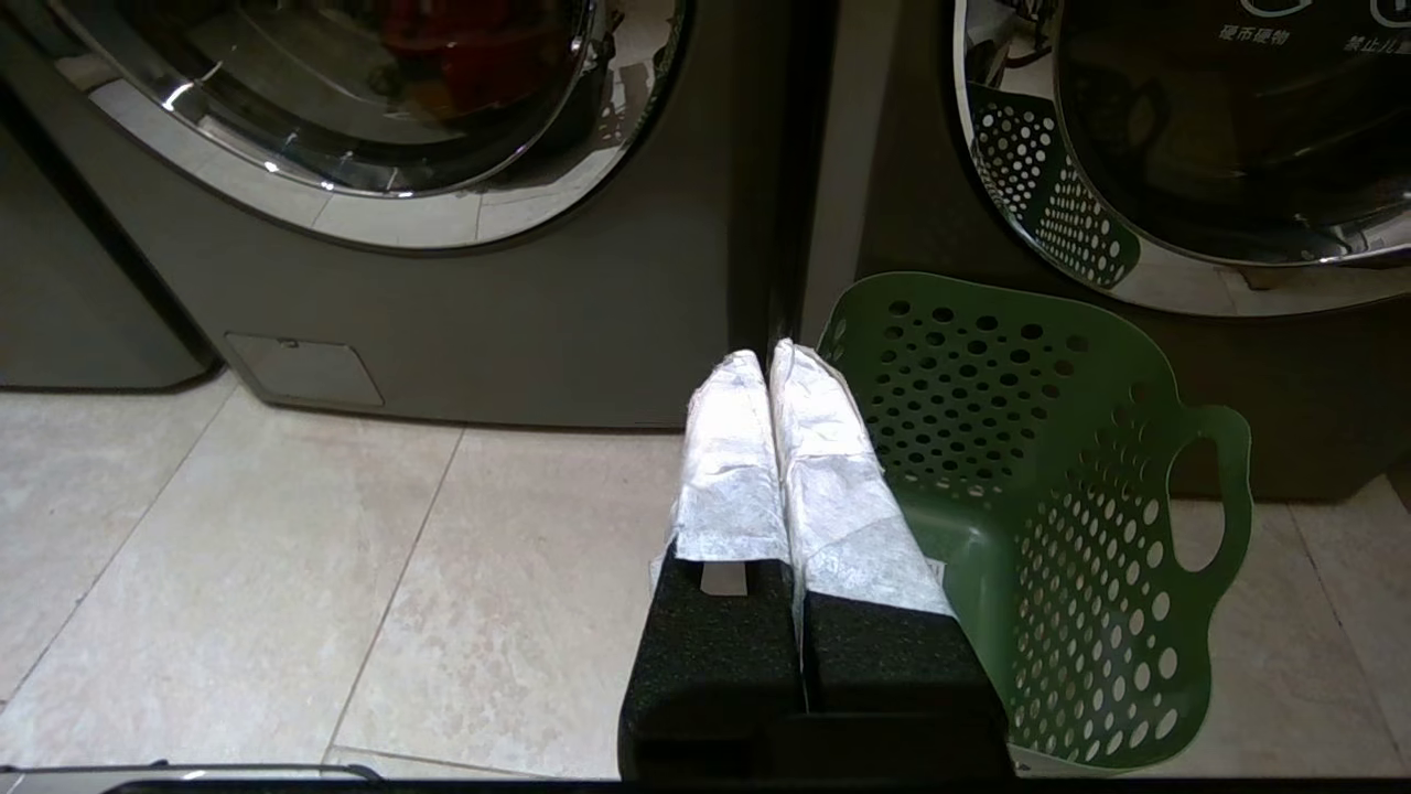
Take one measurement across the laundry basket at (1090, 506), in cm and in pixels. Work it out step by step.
Real size: about 35.8 cm
Endpoints: (983, 285), (1198, 727)
Apparent size = sqrt((1198 - 983)^2 + (727 - 285)^2) = 492 px
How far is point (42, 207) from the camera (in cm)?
72.7
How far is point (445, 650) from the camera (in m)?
0.726
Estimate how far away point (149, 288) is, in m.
0.838
